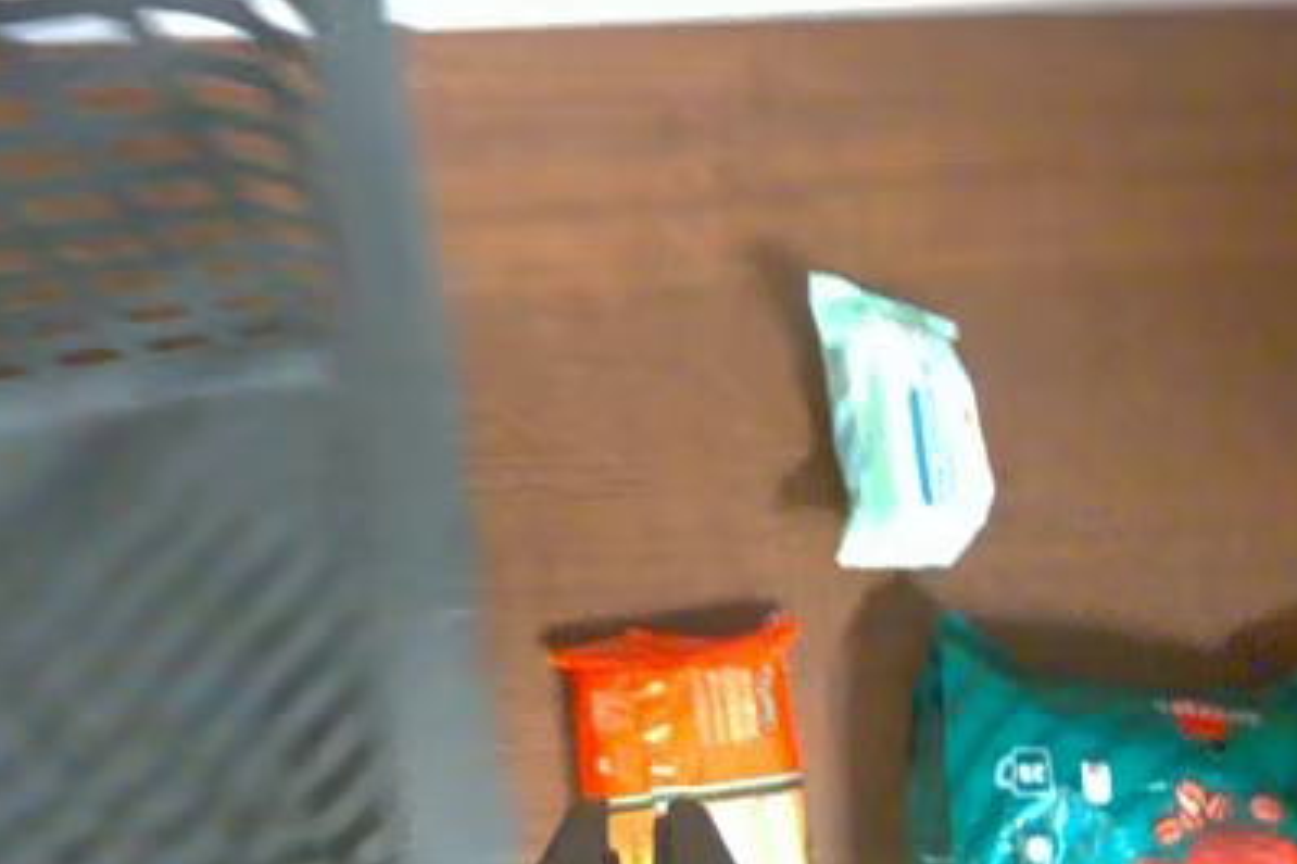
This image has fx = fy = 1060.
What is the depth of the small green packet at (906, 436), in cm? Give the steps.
True size ≈ 11.0 cm
Endpoints: (891, 303), (921, 565)
Apparent size = √((921 − 891)² + (565 − 303)²) = 264 px
Distance = focal length × true size ÷ apparent size = 1060 × 11.0 ÷ 264 = 44.2 cm
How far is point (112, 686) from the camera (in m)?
0.410
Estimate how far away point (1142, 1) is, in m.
0.549
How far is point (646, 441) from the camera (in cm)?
47.2
